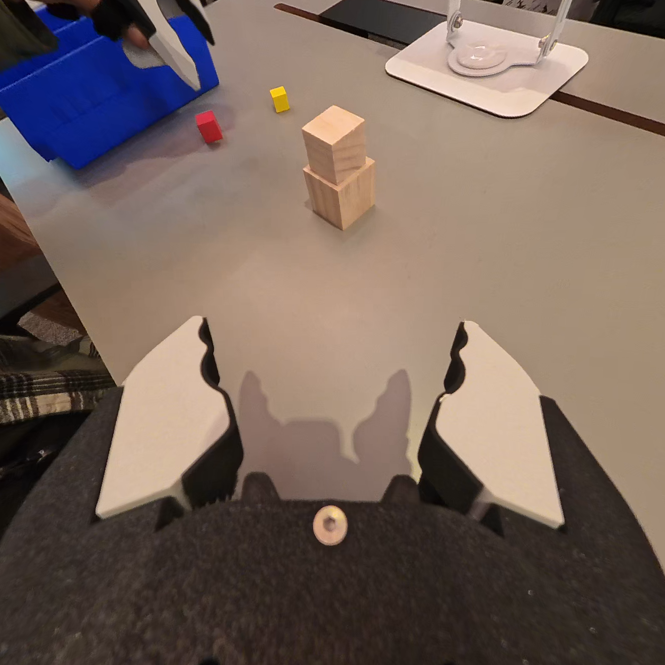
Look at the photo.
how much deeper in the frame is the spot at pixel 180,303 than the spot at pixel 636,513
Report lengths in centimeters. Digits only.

12

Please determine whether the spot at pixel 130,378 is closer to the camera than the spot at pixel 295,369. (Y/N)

Y

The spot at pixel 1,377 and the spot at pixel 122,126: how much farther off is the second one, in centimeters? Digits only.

17

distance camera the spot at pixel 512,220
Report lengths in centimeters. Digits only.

28

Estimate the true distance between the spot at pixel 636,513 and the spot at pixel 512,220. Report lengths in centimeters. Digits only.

25

